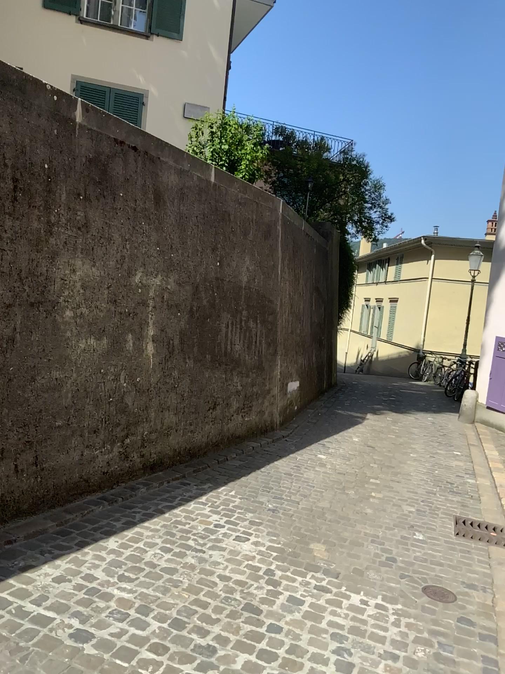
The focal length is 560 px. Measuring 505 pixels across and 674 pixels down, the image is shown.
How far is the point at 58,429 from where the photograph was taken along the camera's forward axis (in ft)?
11.4

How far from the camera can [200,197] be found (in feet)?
16.3

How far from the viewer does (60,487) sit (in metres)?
3.51

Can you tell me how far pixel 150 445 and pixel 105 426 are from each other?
1.88ft

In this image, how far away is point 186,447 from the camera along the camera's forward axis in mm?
4836

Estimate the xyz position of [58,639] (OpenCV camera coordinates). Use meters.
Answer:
(-0.77, 1.19, 2.20)

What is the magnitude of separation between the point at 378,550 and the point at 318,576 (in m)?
0.63

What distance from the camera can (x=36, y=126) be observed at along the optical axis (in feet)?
10.6

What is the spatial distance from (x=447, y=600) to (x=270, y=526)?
45.3 inches

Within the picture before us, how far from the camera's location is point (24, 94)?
3125 millimetres

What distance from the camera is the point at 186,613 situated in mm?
2514

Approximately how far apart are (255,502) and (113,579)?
154cm

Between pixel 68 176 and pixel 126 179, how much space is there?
586mm

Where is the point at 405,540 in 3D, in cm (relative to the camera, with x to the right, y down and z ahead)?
(101, 136, 373)

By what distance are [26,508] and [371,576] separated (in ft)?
6.65

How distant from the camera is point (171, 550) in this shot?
10.3ft

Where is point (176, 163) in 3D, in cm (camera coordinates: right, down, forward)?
(-65, -143, 469)

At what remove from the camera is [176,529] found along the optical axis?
3426mm
